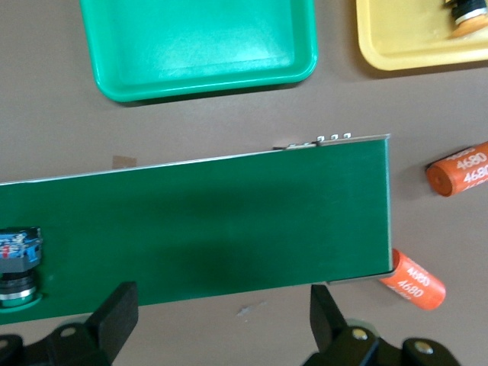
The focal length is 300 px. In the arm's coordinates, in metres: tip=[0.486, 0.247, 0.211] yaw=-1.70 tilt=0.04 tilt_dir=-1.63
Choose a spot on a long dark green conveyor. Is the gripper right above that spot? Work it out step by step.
Long dark green conveyor: at (224, 225)
Going straight down, the gripper lands at: (228, 225)
Error right in the image ≈ -0.005 m
Error up in the image ≈ -0.001 m
Image right, in the arm's axes = (cos(yaw), sin(yaw)) = (cos(-1.70), sin(-1.70)) = (-0.129, -0.992)
Image up, in the arm's axes = (-sin(yaw), cos(yaw)) = (0.992, -0.129)
Move = error right × image right + error up × image up = -0.005 × (-0.129, -0.992) + (-0.001) × (0.992, -0.129) = (0.000, 0.005) m
New position = tip + move = (0.486, 0.247) + (0.000, 0.005) = (0.486, 0.252) m
Distance to move = √(0.000² + 0.005²) = 0.005 m
Lined up (within 0.02 m)? 0.005 < 0.02, so yes
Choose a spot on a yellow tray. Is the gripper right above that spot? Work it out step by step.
Yellow tray: at (404, 33)
Going straight down, the gripper lands at: (228, 225)
Error right in the image ≈ 0.218 m
Error up in the image ≈ 0.218 m
Image right, in the arm's axes = (cos(yaw), sin(yaw)) = (cos(-1.70), sin(-1.70)) = (-0.129, -0.992)
Image up, in the arm's axes = (-sin(yaw), cos(yaw)) = (0.992, -0.129)
Move = error right × image right + error up × image up = 0.218 × (-0.129, -0.992) + 0.218 × (0.992, -0.129) = (0.188, -0.244) m
New position = tip + move = (0.486, 0.247) + (0.188, -0.244) = (0.674, 0.003) m
Distance to move = √(0.188² + (-0.244)²) = 0.308 m
Lined up (within 0.02 m)? 0.308 ≥ 0.02, so no
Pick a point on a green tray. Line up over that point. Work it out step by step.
Green tray: at (155, 49)
Going straight down, the gripper lands at: (228, 225)
Error right in the image ≈ -0.084 m
Error up in the image ≈ 0.198 m
Image right, in the arm's axes = (cos(yaw), sin(yaw)) = (cos(-1.70), sin(-1.70)) = (-0.129, -0.992)
Image up, in the arm's axes = (-sin(yaw), cos(yaw)) = (0.992, -0.129)
Move = error right × image right + error up × image up = -0.084 × (-0.129, -0.992) + 0.198 × (0.992, -0.129) = (0.207, 0.058) m
New position = tip + move = (0.486, 0.247) + (0.207, 0.058) = (0.693, 0.305) m
Distance to move = √(0.207² + 0.058²) = 0.215 m
Lined up before the move (within 0.02 m)? 0.215 ≥ 0.02, so no
